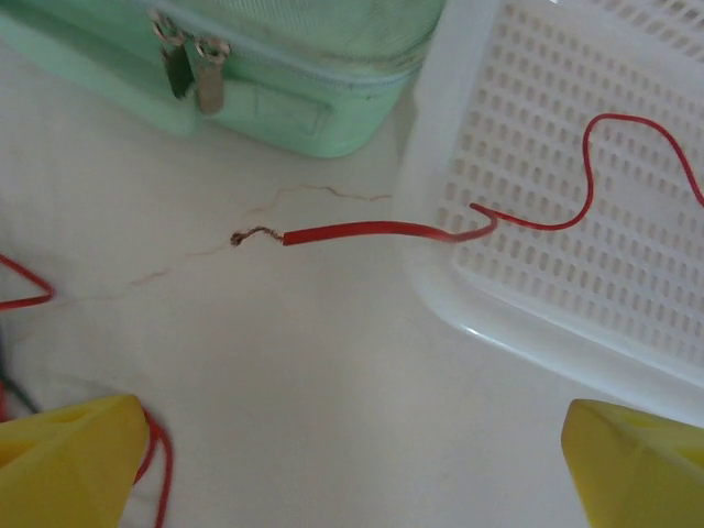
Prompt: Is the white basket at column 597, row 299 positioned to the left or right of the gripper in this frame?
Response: Looks like right.

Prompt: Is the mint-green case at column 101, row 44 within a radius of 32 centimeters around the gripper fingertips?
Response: Yep.

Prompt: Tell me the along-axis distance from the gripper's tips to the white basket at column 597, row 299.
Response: Approx. 14.9 centimeters.

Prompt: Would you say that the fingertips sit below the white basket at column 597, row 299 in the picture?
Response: Yep.

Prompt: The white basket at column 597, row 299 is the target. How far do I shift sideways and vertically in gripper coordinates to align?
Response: It's 14.3 centimeters right and 6.0 centimeters down in the gripper's frame.

